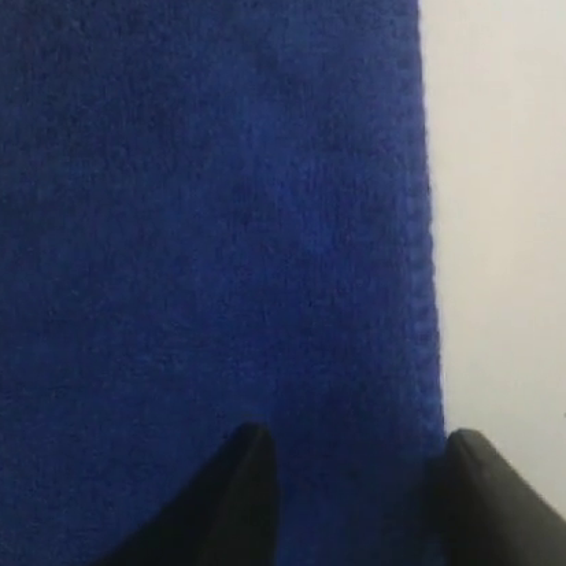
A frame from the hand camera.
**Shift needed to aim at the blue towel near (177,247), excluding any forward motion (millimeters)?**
Left 32 millimeters, up 38 millimeters.

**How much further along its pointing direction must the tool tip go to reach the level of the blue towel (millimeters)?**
16 millimeters.

